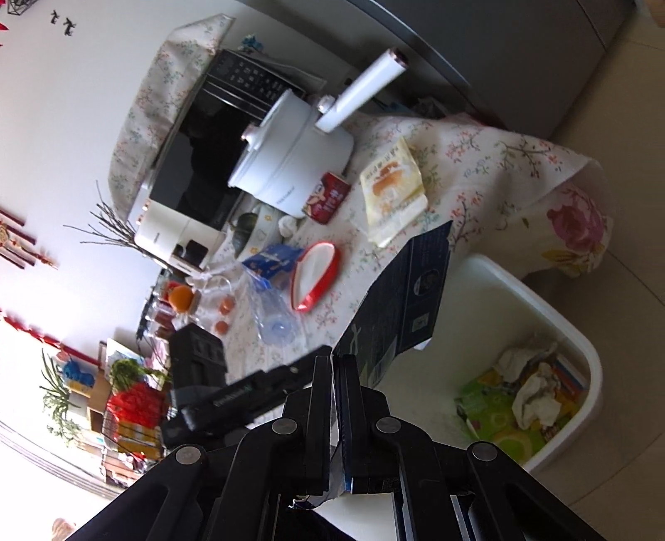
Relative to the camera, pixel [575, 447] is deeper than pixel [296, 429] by 21.2 cm.
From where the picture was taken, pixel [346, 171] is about 56.5 cm away.
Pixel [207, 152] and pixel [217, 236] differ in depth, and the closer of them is pixel [207, 152].
